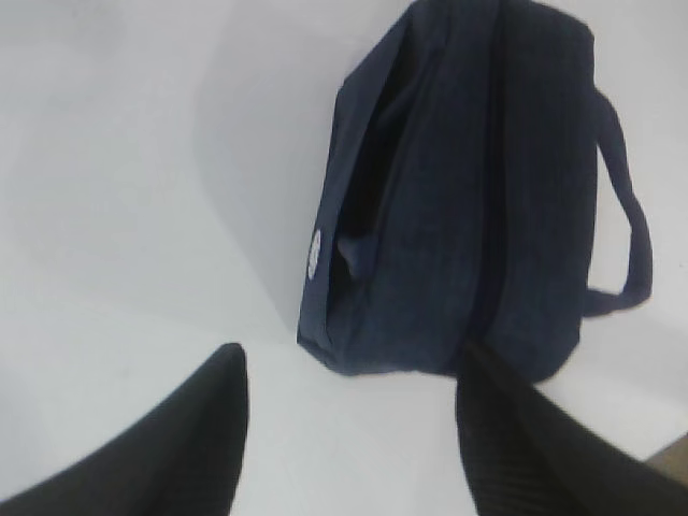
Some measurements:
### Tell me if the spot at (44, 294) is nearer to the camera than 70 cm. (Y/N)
Y

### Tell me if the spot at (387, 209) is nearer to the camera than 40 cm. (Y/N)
Y

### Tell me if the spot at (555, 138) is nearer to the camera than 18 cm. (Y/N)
N

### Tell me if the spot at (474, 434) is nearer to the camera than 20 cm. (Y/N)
Y

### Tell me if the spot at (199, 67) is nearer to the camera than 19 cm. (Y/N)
N

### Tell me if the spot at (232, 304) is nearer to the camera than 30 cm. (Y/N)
N

